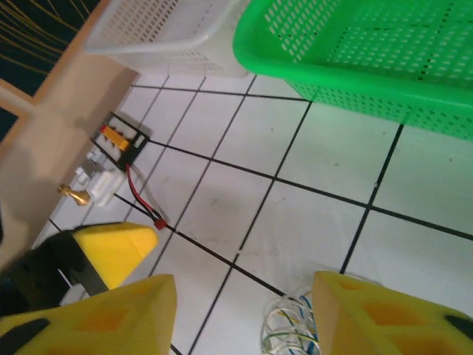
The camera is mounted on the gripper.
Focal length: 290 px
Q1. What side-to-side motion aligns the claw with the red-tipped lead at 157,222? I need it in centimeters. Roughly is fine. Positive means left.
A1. 10

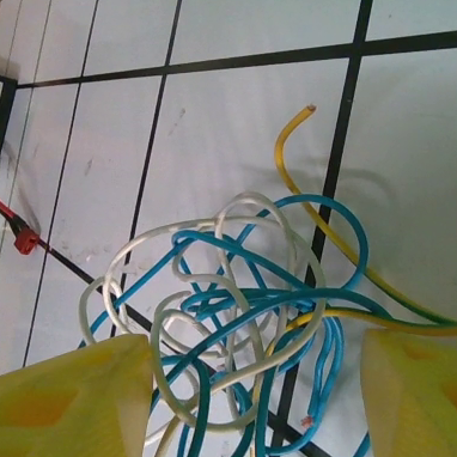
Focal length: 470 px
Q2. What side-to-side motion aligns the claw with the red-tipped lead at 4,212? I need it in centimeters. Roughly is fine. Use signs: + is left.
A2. 16

